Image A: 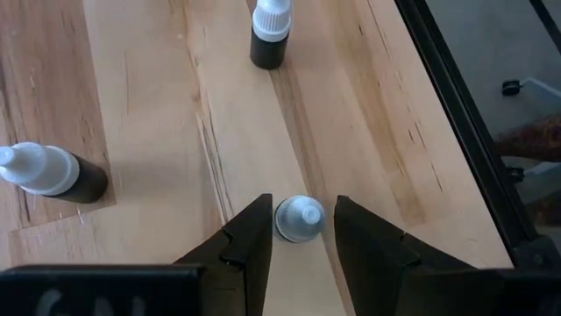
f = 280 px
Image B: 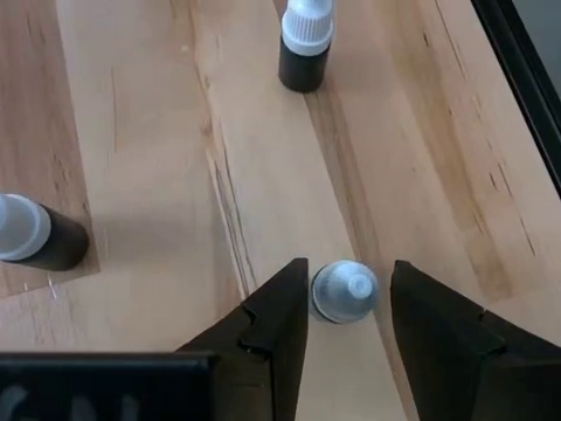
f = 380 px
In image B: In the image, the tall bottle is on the left.
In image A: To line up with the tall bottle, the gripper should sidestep left.
